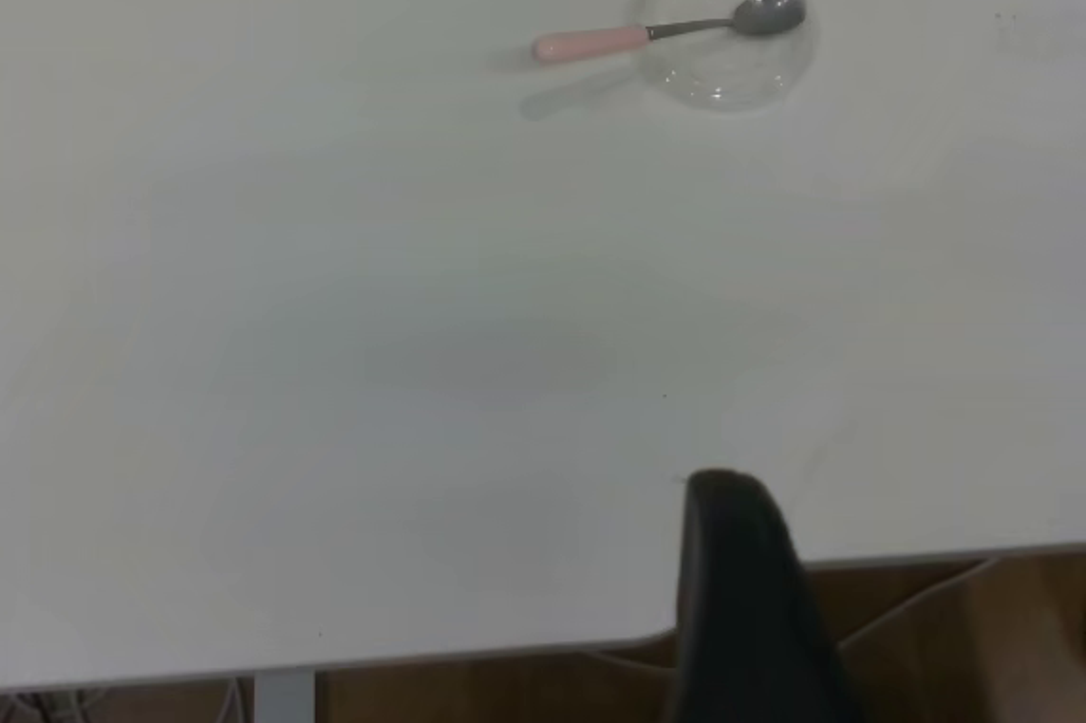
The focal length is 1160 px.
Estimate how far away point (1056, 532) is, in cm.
46.5
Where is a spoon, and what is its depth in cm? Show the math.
Location: (771, 12)
Edges: (539, 60), (806, 4)
Size in pixels = √((806 - 539)² + (60 - 4)²) = 273 px
Real size ≈ 13.4 cm
Distance from the camera = focal length · real size / size in pixels = 1160 · 13.4 / 273 = 56.9 cm
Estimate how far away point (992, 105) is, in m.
0.549
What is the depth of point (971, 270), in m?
0.514
